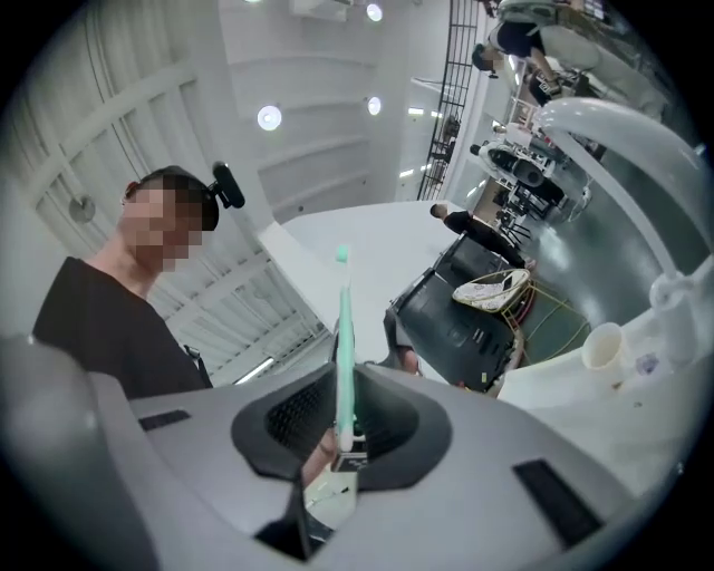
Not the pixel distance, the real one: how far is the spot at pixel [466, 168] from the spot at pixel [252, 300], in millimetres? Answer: 6510 mm
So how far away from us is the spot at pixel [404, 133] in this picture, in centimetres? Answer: 493.6 cm
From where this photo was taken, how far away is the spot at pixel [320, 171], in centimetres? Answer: 507.9 cm
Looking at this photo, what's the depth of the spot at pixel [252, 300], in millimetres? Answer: 2397 mm
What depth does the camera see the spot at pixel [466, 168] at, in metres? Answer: 3.935 m
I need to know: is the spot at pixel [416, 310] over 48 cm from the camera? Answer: Yes
